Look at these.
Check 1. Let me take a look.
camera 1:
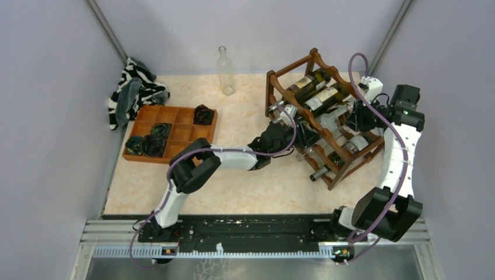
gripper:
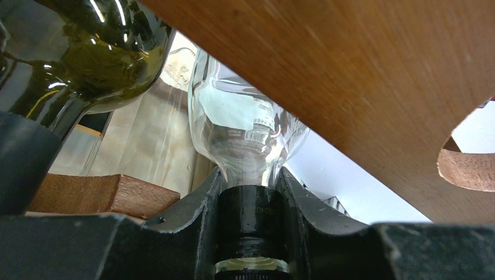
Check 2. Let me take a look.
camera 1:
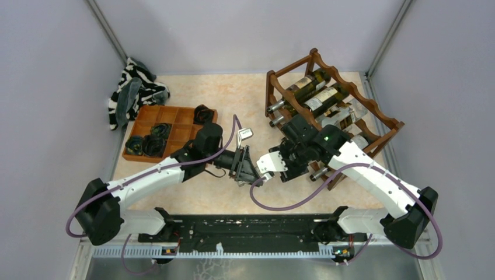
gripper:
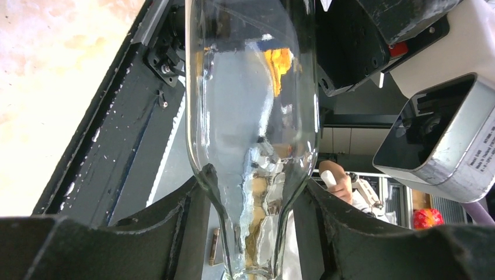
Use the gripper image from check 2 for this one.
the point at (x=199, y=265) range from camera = 10.4 cm.
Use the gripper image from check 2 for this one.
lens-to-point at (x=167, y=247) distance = 6.3 cm.
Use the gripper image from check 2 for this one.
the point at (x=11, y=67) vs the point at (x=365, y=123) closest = The point at (x=11, y=67).
